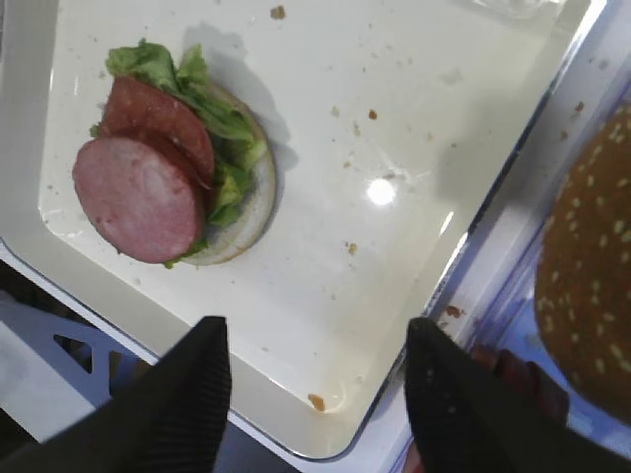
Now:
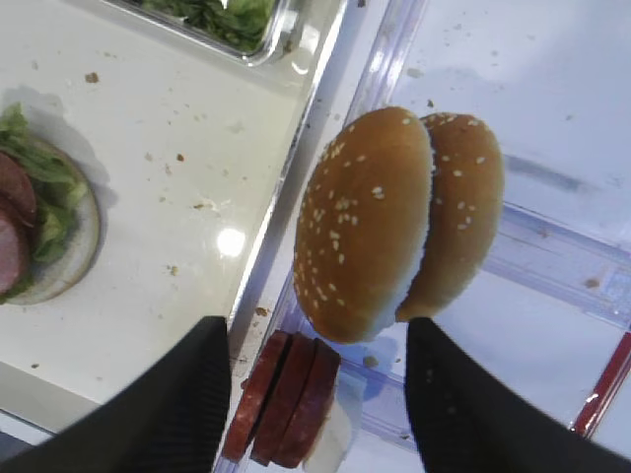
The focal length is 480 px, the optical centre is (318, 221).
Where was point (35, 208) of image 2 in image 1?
[212, 168]
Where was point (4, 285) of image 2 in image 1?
[180, 249]
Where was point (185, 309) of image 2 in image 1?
[361, 294]
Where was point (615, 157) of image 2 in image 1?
out of view
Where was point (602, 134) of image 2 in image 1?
out of view
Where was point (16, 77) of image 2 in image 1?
[198, 13]
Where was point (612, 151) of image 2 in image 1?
out of view
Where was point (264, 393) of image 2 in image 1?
hidden
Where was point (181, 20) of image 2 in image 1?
out of view
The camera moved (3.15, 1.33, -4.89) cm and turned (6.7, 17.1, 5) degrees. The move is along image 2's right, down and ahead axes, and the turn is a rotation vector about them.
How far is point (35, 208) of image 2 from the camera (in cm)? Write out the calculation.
Same point in image 1: (212, 168)
Lens distortion: small
Corrected for the turn = (212, 168) rotated by (-6.7, -17.1, -5) degrees = (45, 239)
Parallax in y = 239 - 208 = 31 px
Pixels from centre = 239 - 221 = 18 px
Depth = (focal length * move down - pixels from centre * move ahead) / parallax = (480 * 1.33 - 18 * (-4.89)) / 31 = (638.4 - (-88.02)) / 31 = 726.42 / 31 = 23.4 cm
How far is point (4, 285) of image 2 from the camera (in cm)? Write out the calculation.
Same point in image 1: (180, 249)
Lens distortion: small
Corrected for the turn = (180, 249) rotated by (-6.7, -17.1, -5) degrees = (7, 336)
Parallax in y = 336 - 285 = 51 px
Pixels from centre = 336 - 221 = 115 px
Depth = (focal length * move down - pixels from centre * move ahead) / parallax = (480 * 1.33 - 115 * (-4.89)) / 51 = (638.4 - (-562.35)) / 51 = 1200.75 / 51 = 23.5 cm
